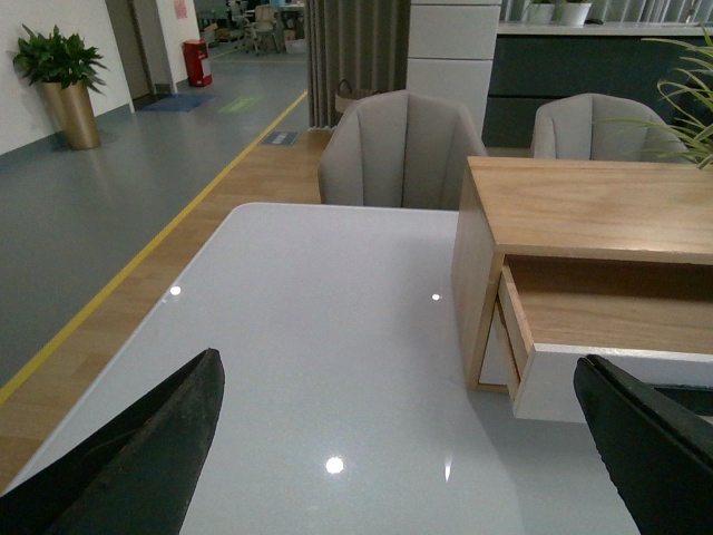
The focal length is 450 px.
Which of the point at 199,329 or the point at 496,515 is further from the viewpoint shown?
the point at 199,329

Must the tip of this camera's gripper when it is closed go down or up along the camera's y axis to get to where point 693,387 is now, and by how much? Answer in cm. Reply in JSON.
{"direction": "down", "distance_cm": 6.4}

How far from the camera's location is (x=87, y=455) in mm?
66

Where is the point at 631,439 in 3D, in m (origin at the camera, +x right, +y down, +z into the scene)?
(0.052, 0.031, 0.083)

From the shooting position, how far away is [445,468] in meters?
0.458

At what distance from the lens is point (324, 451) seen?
473 millimetres

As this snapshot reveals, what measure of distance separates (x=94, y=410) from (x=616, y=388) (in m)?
0.570

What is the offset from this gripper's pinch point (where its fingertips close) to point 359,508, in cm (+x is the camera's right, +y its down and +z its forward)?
(-0.6, 20.2, 31.9)

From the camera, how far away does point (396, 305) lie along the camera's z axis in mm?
694

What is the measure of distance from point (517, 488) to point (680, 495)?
424 millimetres

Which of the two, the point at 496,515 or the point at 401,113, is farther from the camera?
the point at 401,113

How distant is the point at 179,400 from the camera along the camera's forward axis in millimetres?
80

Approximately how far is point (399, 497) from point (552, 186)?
1.303 ft

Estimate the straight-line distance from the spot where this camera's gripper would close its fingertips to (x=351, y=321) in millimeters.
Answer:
561

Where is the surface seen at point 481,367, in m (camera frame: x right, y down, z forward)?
(0.144, 0.107, 0.510)

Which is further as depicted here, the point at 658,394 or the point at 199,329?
the point at 199,329

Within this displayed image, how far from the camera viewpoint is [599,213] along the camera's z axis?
18.79 inches

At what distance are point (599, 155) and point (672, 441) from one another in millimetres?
1332

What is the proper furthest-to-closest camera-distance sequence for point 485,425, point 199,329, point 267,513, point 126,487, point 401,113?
1. point 401,113
2. point 199,329
3. point 485,425
4. point 267,513
5. point 126,487

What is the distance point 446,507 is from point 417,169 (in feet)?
2.952

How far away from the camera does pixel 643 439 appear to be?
0.080m

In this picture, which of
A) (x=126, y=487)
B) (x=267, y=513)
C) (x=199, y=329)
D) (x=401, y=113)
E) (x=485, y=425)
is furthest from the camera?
(x=401, y=113)

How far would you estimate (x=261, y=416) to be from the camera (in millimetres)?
512

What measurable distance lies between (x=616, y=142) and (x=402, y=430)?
3.514 ft

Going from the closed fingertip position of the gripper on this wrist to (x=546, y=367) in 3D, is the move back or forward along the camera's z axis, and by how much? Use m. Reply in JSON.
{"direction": "forward", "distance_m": 0.230}

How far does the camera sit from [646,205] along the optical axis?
49.9cm

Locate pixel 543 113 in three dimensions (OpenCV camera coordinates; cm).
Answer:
(51.4, -44.2, 121.6)
